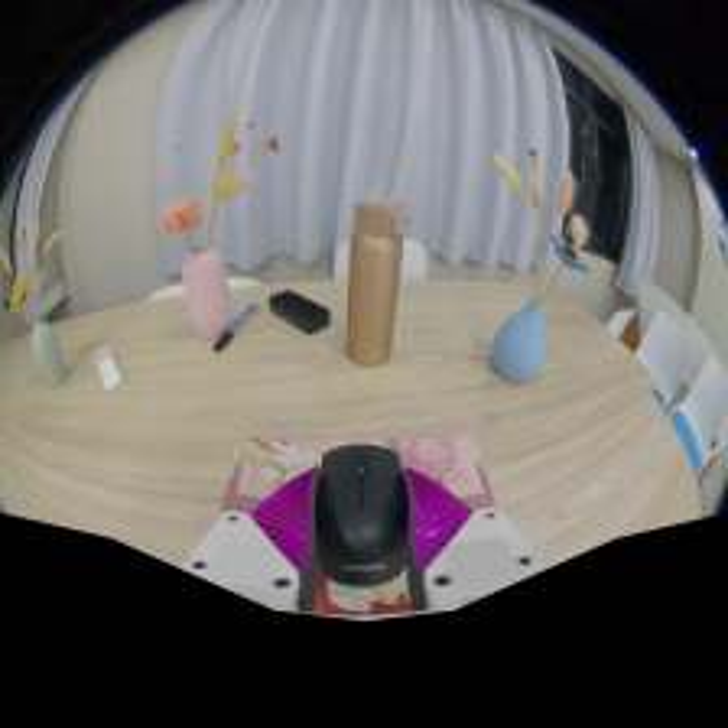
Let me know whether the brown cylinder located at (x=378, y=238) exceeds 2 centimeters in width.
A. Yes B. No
A
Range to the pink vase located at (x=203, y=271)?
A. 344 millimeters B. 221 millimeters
A
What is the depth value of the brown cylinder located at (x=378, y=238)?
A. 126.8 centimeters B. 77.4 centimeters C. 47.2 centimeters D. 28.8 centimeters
D
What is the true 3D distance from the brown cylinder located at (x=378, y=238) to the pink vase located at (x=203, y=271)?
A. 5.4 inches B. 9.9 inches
B
